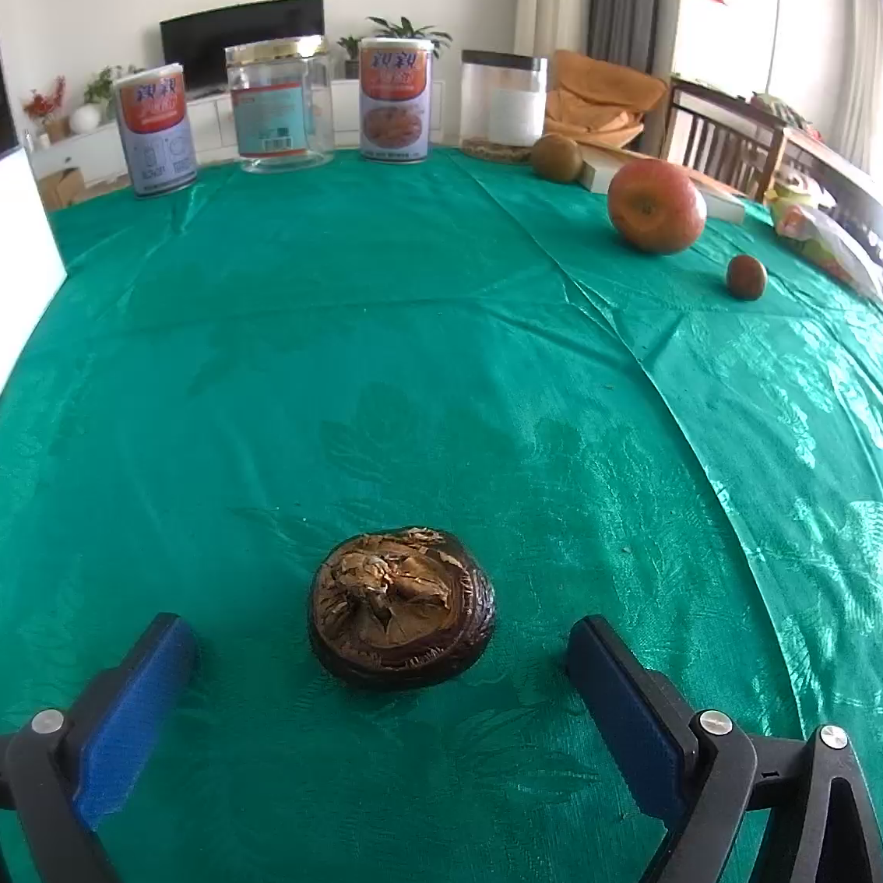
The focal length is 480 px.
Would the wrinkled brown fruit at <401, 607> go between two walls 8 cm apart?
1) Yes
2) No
1
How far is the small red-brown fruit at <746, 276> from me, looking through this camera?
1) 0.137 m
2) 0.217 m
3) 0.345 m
2
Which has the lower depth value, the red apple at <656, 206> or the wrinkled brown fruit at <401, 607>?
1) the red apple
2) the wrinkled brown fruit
2
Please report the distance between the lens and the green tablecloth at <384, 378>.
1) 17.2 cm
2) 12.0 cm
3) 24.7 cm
1
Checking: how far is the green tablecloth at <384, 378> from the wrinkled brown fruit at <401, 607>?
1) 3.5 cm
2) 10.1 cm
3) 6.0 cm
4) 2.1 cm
2
